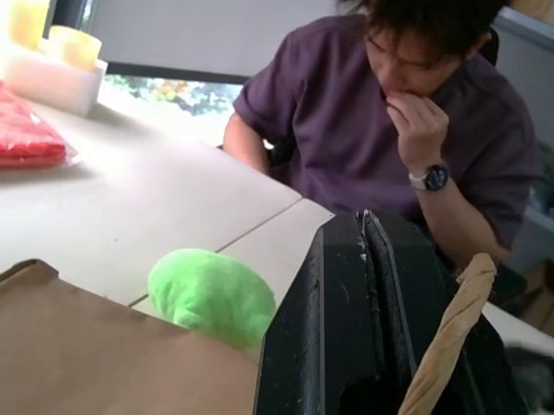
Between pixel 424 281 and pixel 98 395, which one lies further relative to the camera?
pixel 98 395

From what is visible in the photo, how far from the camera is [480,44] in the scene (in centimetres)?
69.2

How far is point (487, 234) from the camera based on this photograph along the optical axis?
2.700ft

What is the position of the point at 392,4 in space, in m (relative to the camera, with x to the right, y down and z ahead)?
(0.155, -0.275, 0.648)

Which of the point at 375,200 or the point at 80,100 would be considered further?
the point at 375,200

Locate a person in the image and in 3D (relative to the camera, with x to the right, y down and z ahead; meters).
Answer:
(410,134), at (0.193, -0.106, 0.697)

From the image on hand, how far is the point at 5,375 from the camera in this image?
249 mm

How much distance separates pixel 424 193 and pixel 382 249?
72.5 centimetres

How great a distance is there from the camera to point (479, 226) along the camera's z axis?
2.666 feet

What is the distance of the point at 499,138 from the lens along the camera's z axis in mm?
813

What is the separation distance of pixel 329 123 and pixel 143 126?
355 millimetres

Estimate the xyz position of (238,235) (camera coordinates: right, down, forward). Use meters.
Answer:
(-0.040, 0.030, 0.528)

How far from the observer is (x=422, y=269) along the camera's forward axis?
0.227ft

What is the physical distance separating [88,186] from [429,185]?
49.3cm

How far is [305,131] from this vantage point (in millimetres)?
941

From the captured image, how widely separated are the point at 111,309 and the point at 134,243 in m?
0.13

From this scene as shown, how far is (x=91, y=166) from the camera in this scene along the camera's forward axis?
1.733 ft

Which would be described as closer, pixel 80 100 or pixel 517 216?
pixel 80 100
